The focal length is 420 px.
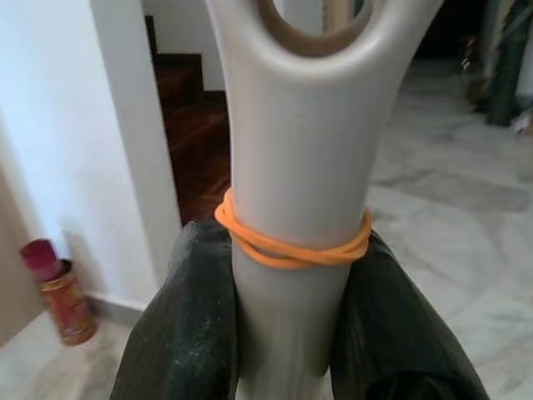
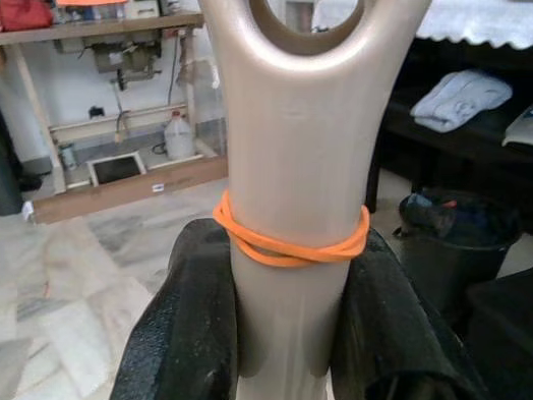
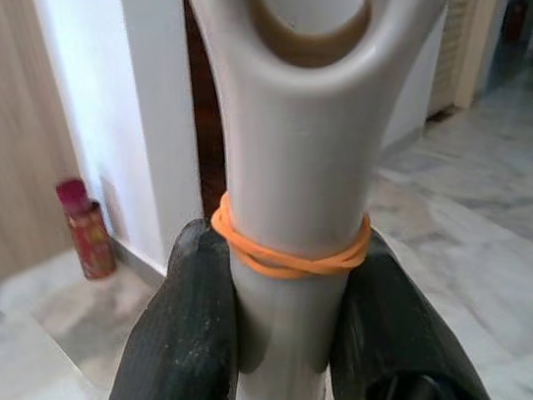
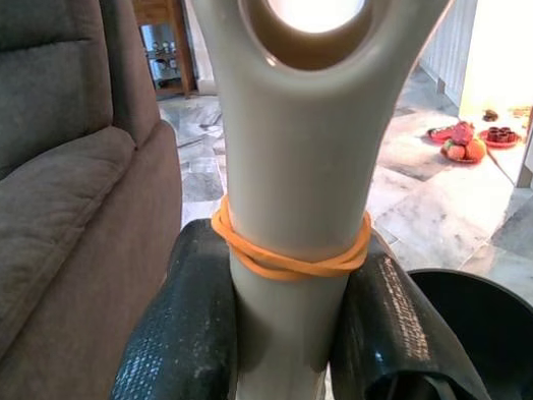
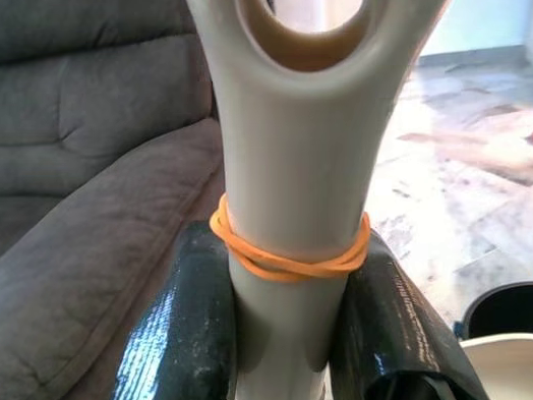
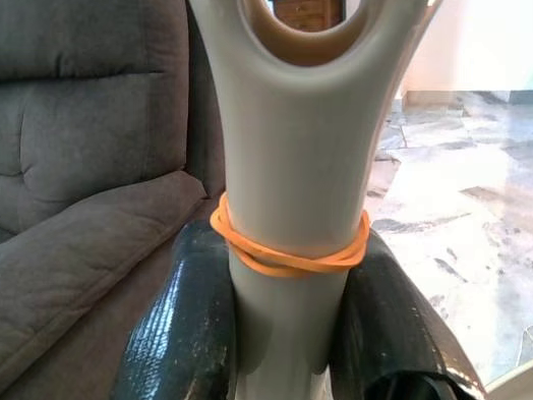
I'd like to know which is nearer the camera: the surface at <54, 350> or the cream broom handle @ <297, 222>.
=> cream broom handle @ <297, 222>
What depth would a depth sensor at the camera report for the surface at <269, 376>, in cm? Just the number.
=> 7.9
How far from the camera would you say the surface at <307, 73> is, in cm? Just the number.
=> 7.6
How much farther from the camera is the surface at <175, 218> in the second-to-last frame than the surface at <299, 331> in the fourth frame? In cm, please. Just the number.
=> 58.6
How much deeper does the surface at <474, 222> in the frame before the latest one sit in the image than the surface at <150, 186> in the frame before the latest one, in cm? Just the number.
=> 64.2
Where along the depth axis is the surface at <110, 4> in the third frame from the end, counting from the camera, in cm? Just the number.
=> 89.3
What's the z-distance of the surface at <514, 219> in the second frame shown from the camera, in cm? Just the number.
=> 102.0
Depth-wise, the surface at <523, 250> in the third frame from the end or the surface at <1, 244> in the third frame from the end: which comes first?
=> surface at <1, 244> in the third frame from the end
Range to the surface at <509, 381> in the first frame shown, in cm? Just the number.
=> 94.7
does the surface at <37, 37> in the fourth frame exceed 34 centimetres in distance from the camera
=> yes
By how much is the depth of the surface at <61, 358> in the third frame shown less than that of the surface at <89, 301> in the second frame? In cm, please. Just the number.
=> 22.7
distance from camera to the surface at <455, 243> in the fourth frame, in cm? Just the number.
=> 125.6
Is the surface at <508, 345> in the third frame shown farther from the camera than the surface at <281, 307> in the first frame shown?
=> yes
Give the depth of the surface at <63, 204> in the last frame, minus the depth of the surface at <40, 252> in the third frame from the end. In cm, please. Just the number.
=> 23.3
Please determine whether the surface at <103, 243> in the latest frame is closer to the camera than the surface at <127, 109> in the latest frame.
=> yes
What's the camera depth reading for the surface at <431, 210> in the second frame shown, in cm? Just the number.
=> 106.8
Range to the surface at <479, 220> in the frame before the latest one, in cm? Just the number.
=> 133.1
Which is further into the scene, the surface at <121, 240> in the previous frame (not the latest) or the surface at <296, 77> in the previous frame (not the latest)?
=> surface at <121, 240> in the previous frame (not the latest)
